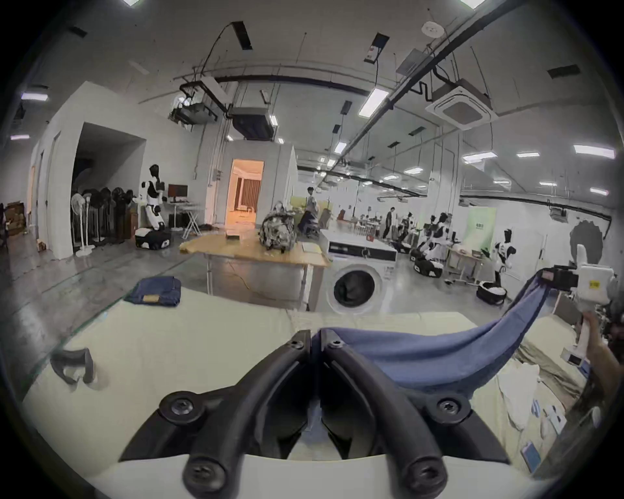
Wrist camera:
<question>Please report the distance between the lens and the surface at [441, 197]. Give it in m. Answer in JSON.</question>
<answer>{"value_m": 5.4}</answer>
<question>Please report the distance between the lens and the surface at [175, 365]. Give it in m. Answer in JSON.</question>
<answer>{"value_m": 0.4}</answer>
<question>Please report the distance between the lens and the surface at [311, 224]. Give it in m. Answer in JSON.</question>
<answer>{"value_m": 6.0}</answer>
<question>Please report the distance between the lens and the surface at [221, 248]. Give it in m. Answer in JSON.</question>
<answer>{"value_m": 1.1}</answer>
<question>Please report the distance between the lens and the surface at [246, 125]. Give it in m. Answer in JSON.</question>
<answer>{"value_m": 4.3}</answer>
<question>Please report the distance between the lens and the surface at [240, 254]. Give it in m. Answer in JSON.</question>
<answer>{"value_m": 1.1}</answer>
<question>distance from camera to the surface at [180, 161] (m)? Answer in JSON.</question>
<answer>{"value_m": 4.2}</answer>
